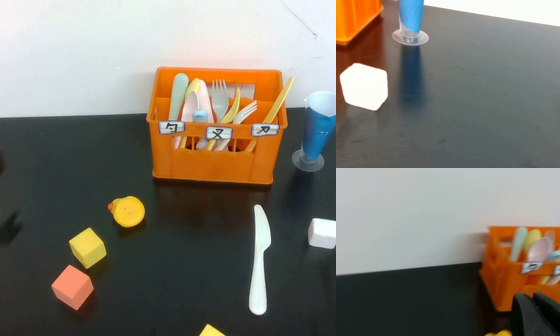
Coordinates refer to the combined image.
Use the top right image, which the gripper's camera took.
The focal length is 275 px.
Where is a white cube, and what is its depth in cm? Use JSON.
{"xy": [365, 85], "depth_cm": 26.7}
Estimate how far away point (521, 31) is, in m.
0.524
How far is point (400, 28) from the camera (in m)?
0.406
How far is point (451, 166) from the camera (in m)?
0.244
